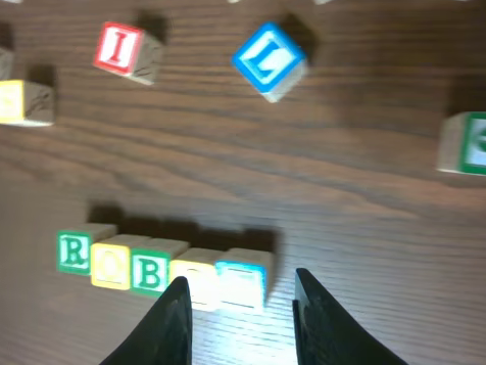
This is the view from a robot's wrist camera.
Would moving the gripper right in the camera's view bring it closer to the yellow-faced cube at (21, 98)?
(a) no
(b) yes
a
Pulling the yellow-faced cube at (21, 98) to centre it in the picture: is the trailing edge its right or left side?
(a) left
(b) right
a
